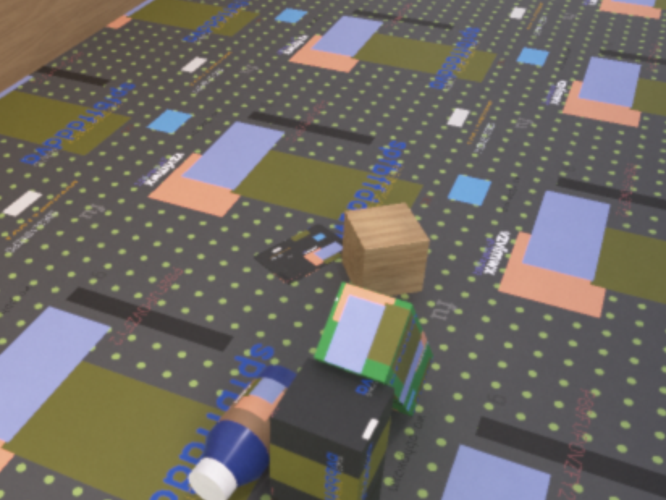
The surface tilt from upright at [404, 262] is 0°.
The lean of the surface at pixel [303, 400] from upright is 90°.
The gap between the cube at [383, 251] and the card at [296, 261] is 0.5 centimeters.
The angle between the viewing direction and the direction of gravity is 52°.
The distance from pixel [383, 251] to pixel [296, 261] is 10.4 centimeters.
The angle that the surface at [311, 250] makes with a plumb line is 90°.
